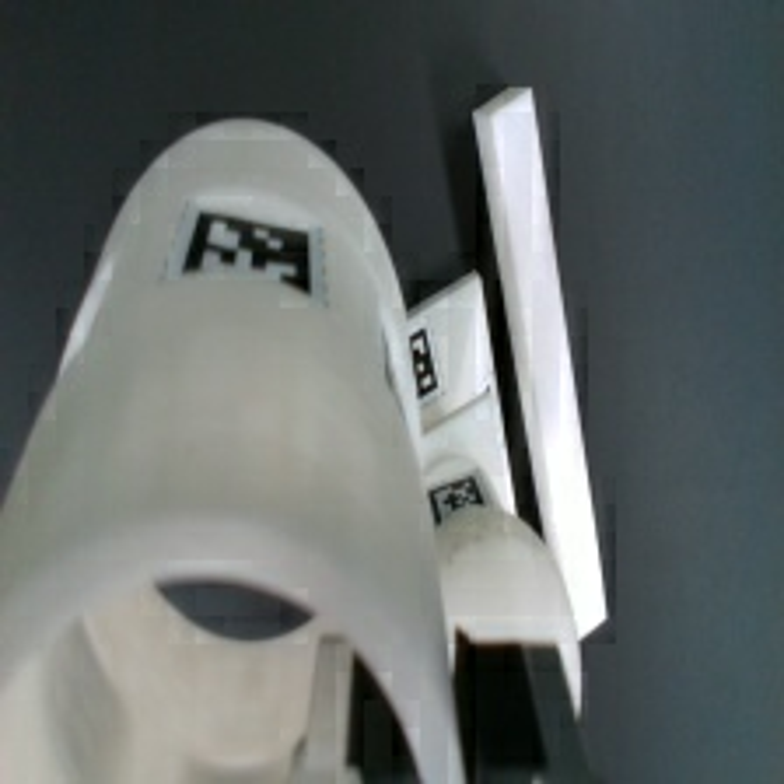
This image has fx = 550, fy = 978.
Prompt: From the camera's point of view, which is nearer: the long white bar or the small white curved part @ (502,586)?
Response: The small white curved part

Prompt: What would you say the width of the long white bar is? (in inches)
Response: 1.0 inches

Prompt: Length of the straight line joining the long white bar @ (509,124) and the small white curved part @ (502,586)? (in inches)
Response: 5.2 inches

